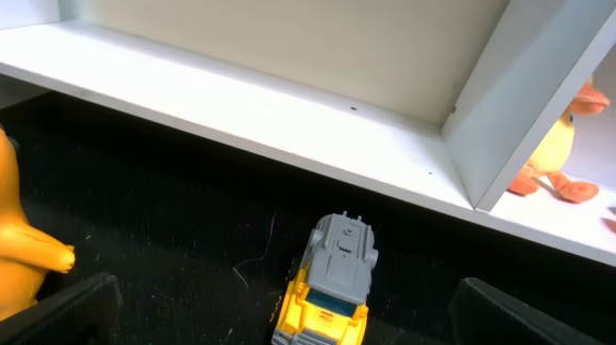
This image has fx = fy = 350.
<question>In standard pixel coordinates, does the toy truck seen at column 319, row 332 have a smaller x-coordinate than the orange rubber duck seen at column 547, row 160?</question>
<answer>Yes.</answer>
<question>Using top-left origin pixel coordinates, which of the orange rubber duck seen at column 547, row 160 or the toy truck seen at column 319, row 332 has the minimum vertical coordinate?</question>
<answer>The orange rubber duck.</answer>
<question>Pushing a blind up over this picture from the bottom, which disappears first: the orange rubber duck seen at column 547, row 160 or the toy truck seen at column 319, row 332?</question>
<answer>The toy truck.</answer>
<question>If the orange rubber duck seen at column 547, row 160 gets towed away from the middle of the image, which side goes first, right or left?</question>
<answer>Right.</answer>
